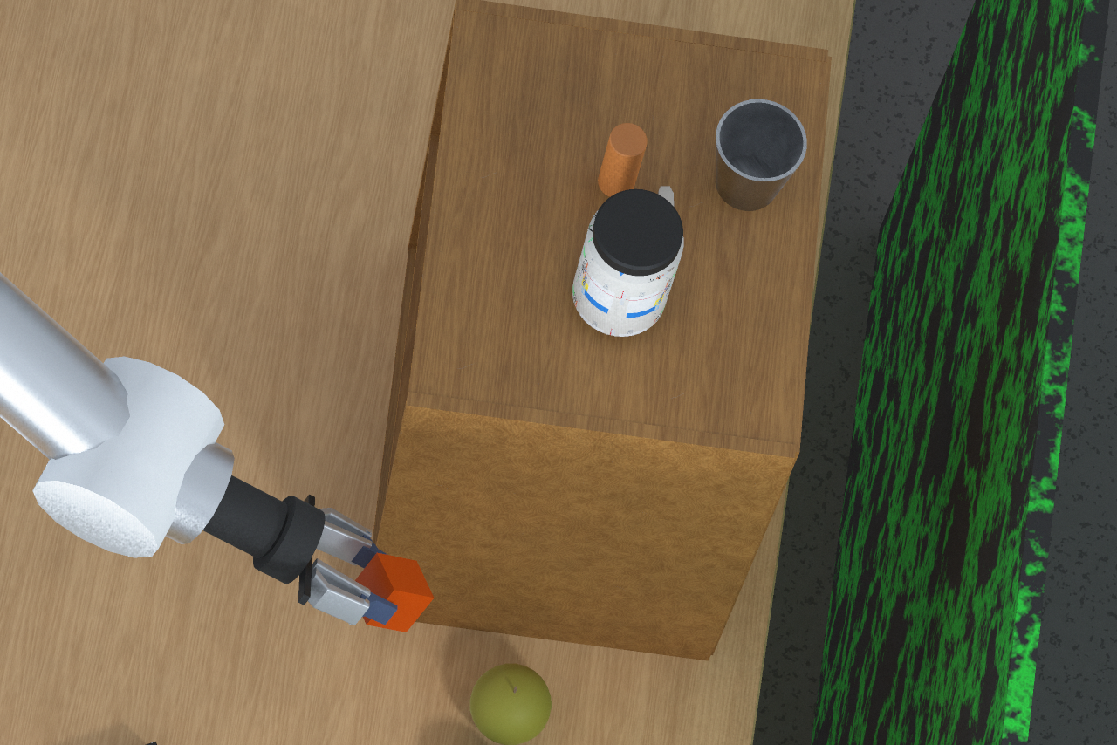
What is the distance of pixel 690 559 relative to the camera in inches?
143.47

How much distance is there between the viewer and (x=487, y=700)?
375.5 centimetres

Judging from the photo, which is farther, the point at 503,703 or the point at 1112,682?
the point at 1112,682

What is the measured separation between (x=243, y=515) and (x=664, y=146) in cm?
46.9

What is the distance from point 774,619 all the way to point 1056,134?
1.120 m

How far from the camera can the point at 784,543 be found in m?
4.714

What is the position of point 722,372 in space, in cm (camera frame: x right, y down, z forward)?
(13.0, 0.0, 345.5)

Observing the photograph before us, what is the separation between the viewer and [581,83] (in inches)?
139.57

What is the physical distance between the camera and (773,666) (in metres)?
4.655

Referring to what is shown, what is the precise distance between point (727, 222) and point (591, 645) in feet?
1.665

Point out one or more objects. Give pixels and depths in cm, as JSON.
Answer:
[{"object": "cube", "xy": [397, 589], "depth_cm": 341.3}, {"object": "cylinder", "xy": [622, 159], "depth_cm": 344.2}]

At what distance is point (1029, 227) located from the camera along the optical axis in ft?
12.249

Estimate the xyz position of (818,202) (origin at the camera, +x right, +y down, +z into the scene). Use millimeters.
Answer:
(210, -137, 3526)

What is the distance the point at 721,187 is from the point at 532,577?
1.377 ft

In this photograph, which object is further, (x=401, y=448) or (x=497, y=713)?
(x=497, y=713)

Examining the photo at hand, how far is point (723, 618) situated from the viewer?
375.8cm

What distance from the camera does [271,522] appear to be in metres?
3.384

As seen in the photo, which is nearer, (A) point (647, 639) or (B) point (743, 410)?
(B) point (743, 410)
